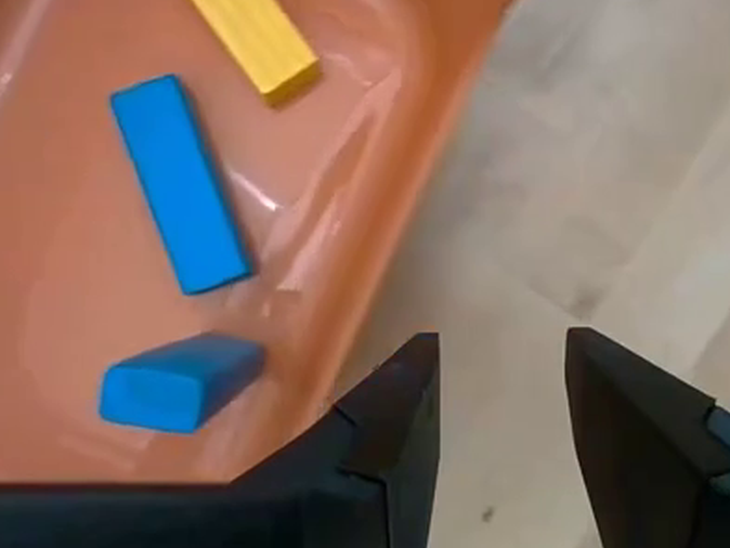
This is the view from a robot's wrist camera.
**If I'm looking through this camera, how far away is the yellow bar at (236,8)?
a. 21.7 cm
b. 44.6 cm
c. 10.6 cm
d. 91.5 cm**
a. 21.7 cm

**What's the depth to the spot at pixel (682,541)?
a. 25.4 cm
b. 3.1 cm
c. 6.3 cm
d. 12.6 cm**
c. 6.3 cm

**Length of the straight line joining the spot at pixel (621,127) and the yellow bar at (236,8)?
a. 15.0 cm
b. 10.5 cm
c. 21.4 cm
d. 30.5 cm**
a. 15.0 cm

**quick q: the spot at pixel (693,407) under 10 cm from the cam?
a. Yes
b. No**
a. Yes

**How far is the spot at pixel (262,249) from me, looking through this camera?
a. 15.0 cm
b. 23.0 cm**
b. 23.0 cm

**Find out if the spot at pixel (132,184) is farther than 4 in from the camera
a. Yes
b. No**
a. Yes

